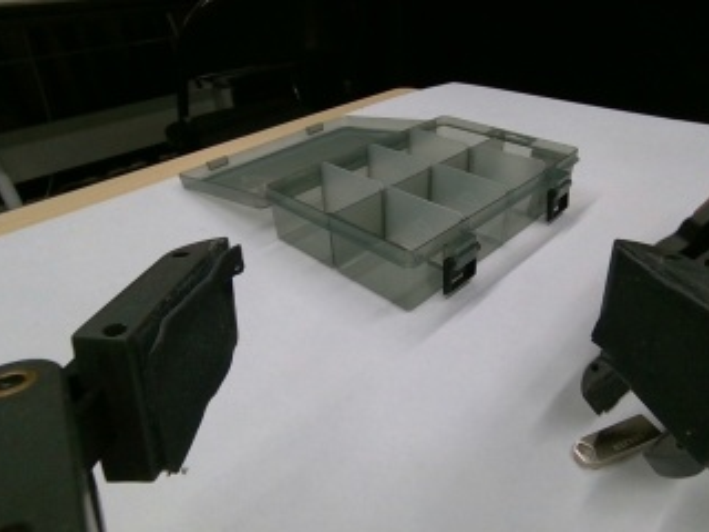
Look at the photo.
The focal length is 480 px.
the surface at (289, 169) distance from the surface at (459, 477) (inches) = 12.6
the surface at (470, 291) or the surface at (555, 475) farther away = surface at (470, 291)
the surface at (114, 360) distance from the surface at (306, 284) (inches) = 9.1
